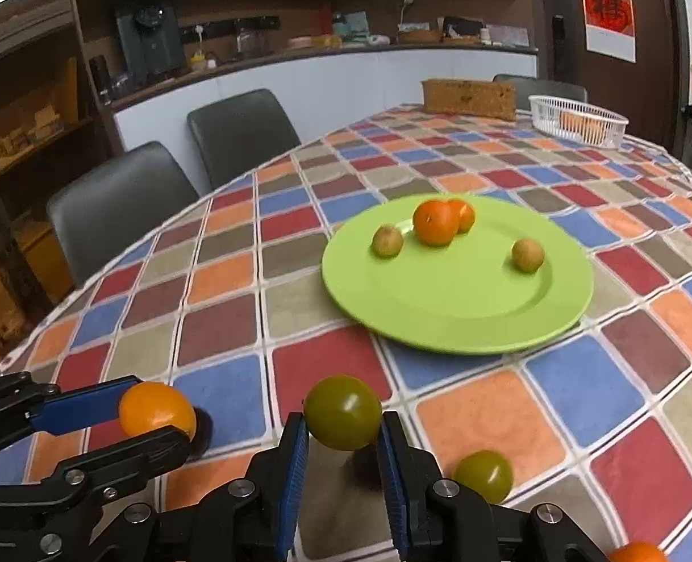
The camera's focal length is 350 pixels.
(1) what is distance of the spot at pixel x=429, y=50 to the camera
Solution: Maybe 162.1 cm.
(2) Could you figure out which of the spot at pixel x=550, y=387 and the spot at pixel x=175, y=337 is farther away?
Solution: The spot at pixel x=175, y=337 is the more distant one.
(3) Which of the spot at pixel x=280, y=48 and the spot at pixel x=632, y=258 is at the front, depth-wise?
Solution: The spot at pixel x=632, y=258 is closest.
(4) Estimate depth: the spot at pixel x=372, y=243.
Solution: The camera is 30.0 cm from the spot at pixel x=372, y=243.
(5) From the spot at pixel x=270, y=341, how far is the spot at pixel x=550, y=387?
Solution: Roughly 19.1 cm in a straight line.
